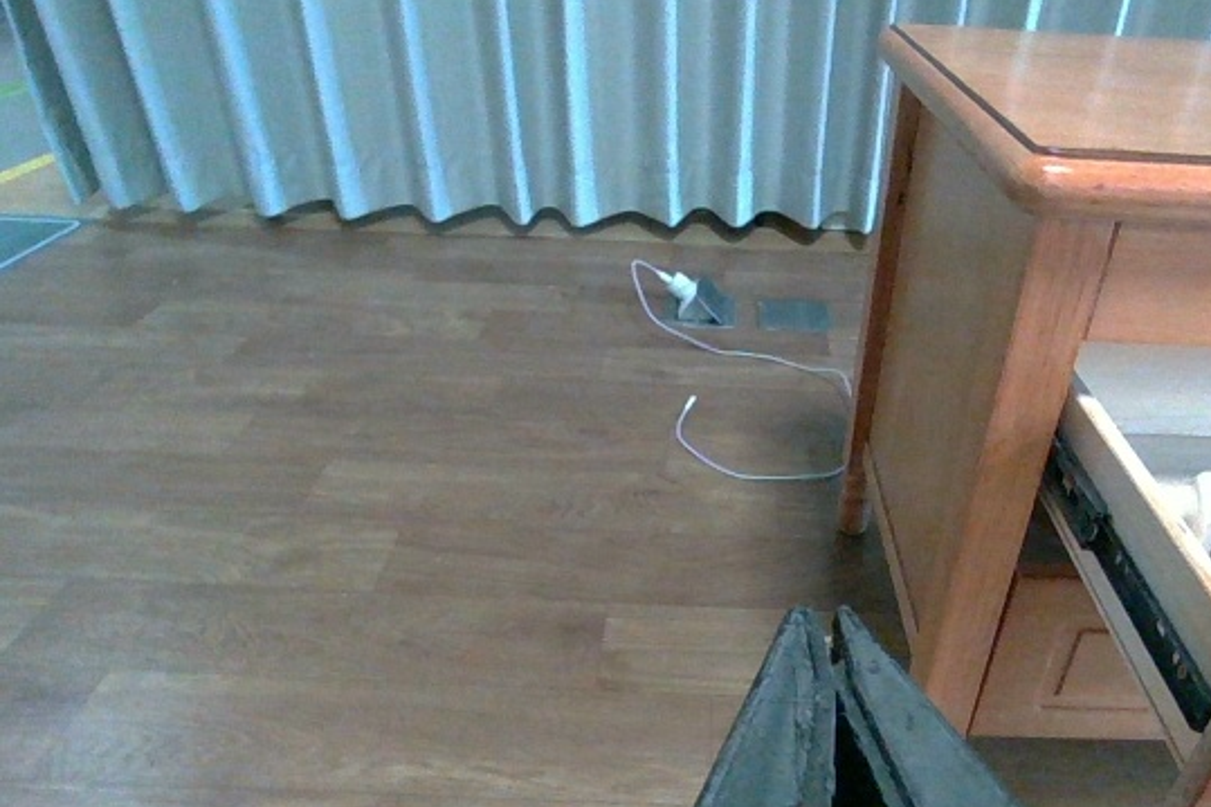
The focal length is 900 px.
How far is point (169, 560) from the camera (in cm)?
92.1
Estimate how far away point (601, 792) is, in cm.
70.5
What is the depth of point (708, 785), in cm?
7.3
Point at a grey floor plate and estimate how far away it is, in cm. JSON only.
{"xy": [791, 315], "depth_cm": 146.3}
